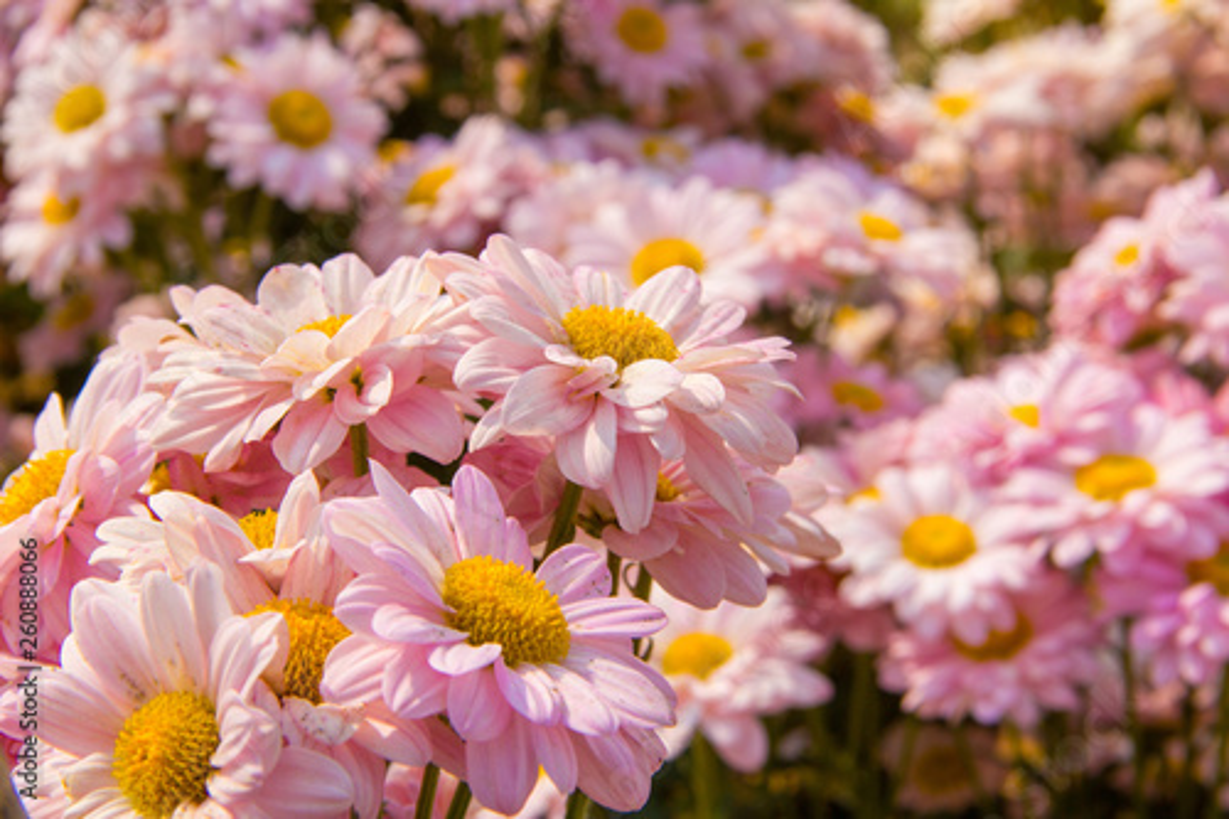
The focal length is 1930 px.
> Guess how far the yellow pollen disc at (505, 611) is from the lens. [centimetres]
23cm
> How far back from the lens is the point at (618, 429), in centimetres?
24cm
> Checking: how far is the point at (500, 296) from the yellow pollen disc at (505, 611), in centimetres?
4cm
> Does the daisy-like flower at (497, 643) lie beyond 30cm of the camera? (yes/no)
no
